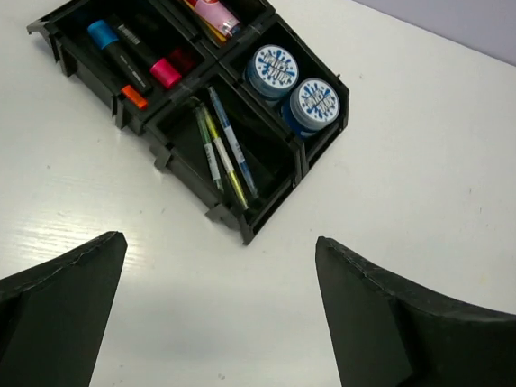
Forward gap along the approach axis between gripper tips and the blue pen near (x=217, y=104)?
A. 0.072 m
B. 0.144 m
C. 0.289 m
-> C. 0.289 m
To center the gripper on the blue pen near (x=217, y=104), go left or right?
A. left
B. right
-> A. left
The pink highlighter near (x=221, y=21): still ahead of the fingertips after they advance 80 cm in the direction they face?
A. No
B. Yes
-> A. No
